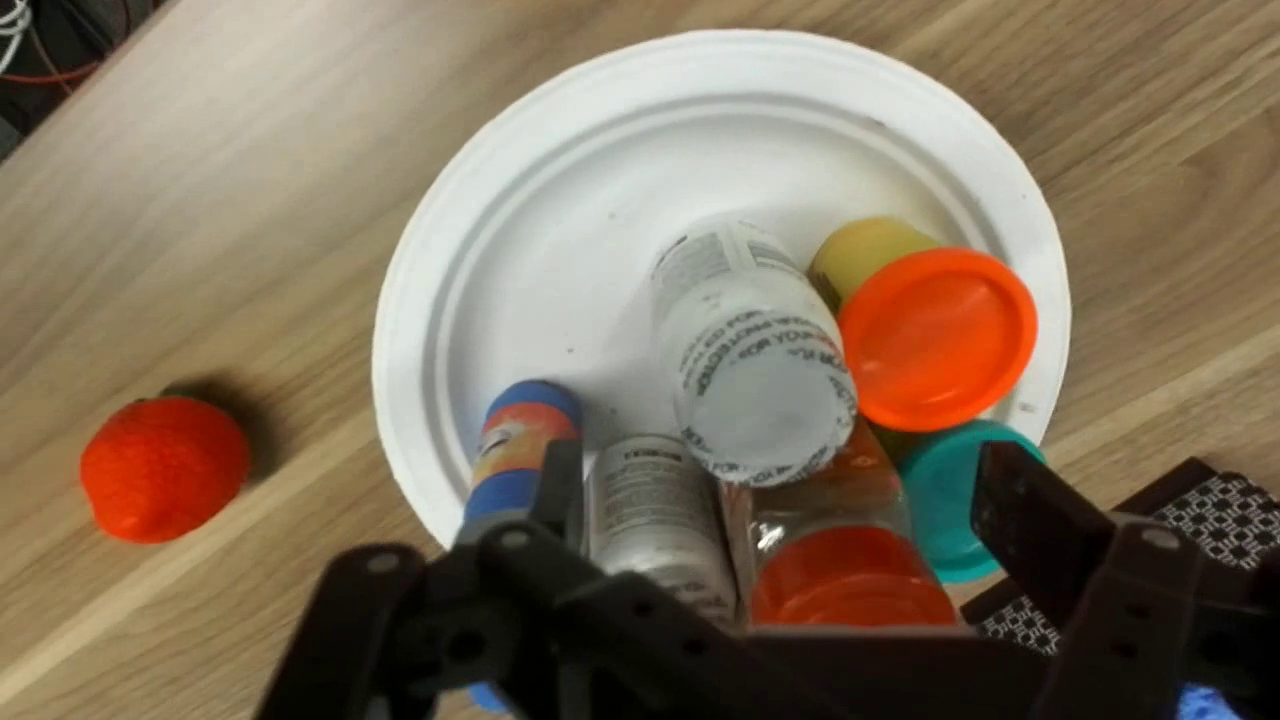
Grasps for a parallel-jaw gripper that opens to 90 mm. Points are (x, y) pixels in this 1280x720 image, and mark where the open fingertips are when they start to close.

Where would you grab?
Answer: [[84, 385], [270, 504]]

